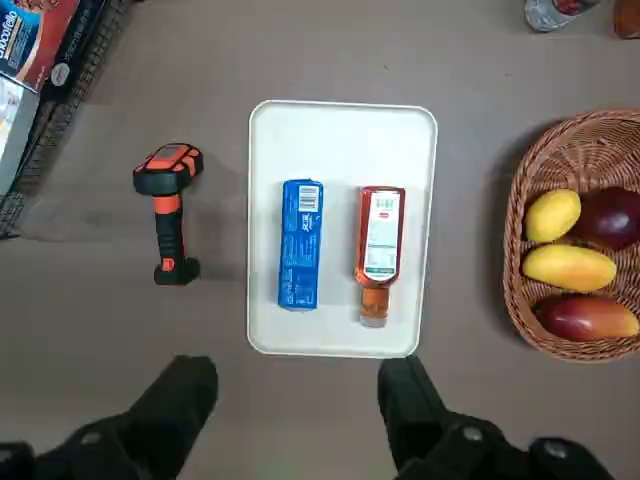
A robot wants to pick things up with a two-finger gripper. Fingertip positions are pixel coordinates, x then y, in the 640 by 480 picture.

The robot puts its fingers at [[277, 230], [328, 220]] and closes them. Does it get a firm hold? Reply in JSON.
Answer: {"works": true}

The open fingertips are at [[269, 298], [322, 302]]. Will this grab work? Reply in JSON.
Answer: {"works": false, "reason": "off_balance"}

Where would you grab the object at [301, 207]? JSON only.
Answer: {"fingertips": [[276, 241], [327, 244]]}

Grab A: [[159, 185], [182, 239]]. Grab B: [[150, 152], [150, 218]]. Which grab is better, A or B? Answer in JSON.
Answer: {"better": "B", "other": "too_narrow"}

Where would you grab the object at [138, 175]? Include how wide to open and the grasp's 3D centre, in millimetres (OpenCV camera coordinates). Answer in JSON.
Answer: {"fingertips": [[142, 209], [199, 215]], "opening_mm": 76, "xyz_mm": [-202, -42, 513]}

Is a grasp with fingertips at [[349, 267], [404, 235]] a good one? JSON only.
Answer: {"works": true}

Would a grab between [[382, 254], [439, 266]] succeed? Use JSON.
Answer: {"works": false, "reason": "finger_hits_object"}

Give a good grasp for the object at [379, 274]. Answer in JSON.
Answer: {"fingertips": [[349, 255], [404, 258]]}

